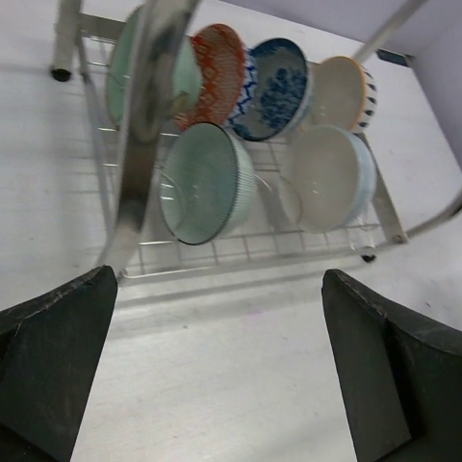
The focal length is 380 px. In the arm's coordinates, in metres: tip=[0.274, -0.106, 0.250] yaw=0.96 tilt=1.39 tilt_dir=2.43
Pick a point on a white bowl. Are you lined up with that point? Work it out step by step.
White bowl: pixel (328, 170)
Going straight down, the gripper lands at: (101, 360)
Gap right in the image ≈ 0.195 m
Gap up in the image ≈ 0.206 m
Image right, in the arm's axes = (cos(yaw), sin(yaw)) = (cos(0.96), sin(0.96)) = (0.574, 0.819)
Image up, in the arm's axes = (-sin(yaw), cos(yaw)) = (-0.819, 0.574)
Move = gap right × image right + gap up × image up = 0.195 × (0.574, 0.819) + 0.206 × (-0.819, 0.574) = (-0.057, 0.278) m
Target = tip + move = (0.274, -0.106) + (-0.057, 0.278) = (0.217, 0.172) m
Length of the move = √((-0.057)² + 0.278²) = 0.284 m
Lined up (within 0.02 m)? 0.284 ≥ 0.02, so no
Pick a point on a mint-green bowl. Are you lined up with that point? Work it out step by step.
Mint-green bowl: pixel (187, 72)
Going straight down, the gripper lands at: (101, 360)
Gap right in the image ≈ 0.011 m
Gap up in the image ≈ 0.230 m
Image right, in the arm's axes = (cos(yaw), sin(yaw)) = (cos(0.96), sin(0.96)) = (0.574, 0.819)
Image up, in the arm's axes = (-sin(yaw), cos(yaw)) = (-0.819, 0.574)
Move = gap right × image right + gap up × image up = 0.011 × (0.574, 0.819) + 0.230 × (-0.819, 0.574) = (-0.182, 0.141) m
Target = tip + move = (0.274, -0.106) + (-0.182, 0.141) = (0.092, 0.035) m
Length of the move = √((-0.182)² + 0.141²) = 0.230 m
Lined up (within 0.02 m)? 0.230 ≥ 0.02, so no
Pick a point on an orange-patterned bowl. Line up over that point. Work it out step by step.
Orange-patterned bowl: pixel (221, 53)
Going straight down, the gripper lands at: (101, 360)
Gap right in the image ≈ 0.047 m
Gap up in the image ≈ 0.283 m
Image right, in the arm's axes = (cos(yaw), sin(yaw)) = (cos(0.96), sin(0.96)) = (0.574, 0.819)
Image up, in the arm's axes = (-sin(yaw), cos(yaw)) = (-0.819, 0.574)
Move = gap right × image right + gap up × image up = 0.047 × (0.574, 0.819) + 0.283 × (-0.819, 0.574) = (-0.205, 0.201) m
Target = tip + move = (0.274, -0.106) + (-0.205, 0.201) = (0.069, 0.095) m
Length of the move = √((-0.205)² + 0.201²) = 0.287 m
Already lined up (within 0.02 m)? 0.287 ≥ 0.02, so no
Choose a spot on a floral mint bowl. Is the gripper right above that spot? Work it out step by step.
Floral mint bowl: pixel (283, 91)
Going straight down, the gripper lands at: (101, 360)
Gap right in the image ≈ 0.147 m
Gap up in the image ≈ 0.314 m
Image right, in the arm's axes = (cos(yaw), sin(yaw)) = (cos(0.96), sin(0.96)) = (0.574, 0.819)
Image up, in the arm's axes = (-sin(yaw), cos(yaw)) = (-0.819, 0.574)
Move = gap right × image right + gap up × image up = 0.147 × (0.574, 0.819) + 0.314 × (-0.819, 0.574) = (-0.173, 0.301) m
Target = tip + move = (0.274, -0.106) + (-0.173, 0.301) = (0.101, 0.195) m
Length of the move = √((-0.173)² + 0.301²) = 0.347 m
Lined up (within 0.02 m)? 0.347 ≥ 0.02, so no
